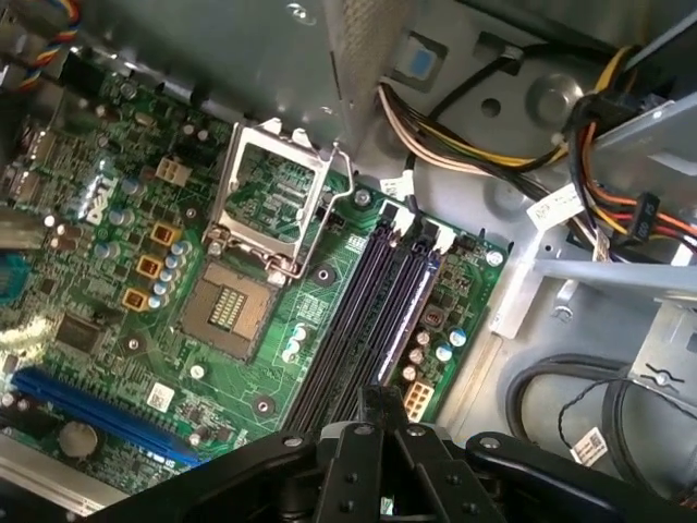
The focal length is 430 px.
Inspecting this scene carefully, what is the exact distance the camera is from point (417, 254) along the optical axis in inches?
8.20

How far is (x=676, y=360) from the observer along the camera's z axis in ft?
0.557

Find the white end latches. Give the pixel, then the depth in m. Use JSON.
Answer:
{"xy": [437, 232], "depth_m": 0.198}

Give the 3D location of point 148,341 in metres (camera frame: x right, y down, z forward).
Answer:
(-0.105, 0.039, 0.223)

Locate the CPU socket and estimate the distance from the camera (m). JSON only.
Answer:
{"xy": [234, 312], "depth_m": 0.220}

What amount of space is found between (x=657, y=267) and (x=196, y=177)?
198 mm

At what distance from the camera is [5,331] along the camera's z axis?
0.743 feet

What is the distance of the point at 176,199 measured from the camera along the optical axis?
220 mm

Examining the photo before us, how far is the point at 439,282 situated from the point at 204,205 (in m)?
0.126

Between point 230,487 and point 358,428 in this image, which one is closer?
point 230,487

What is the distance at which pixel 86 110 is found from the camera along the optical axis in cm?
21.3

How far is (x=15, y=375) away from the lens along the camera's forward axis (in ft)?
0.711

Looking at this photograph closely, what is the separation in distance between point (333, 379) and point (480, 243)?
10.0 cm

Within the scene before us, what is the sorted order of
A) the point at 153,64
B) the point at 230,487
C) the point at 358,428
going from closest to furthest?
the point at 230,487, the point at 358,428, the point at 153,64

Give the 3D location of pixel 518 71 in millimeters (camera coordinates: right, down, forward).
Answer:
(87, -100, 220)

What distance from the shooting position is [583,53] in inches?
8.42

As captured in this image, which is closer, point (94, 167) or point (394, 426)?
point (394, 426)

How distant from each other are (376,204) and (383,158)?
27mm

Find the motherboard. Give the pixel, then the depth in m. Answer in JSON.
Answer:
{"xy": [141, 271], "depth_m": 0.215}

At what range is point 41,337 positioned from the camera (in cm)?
22.6
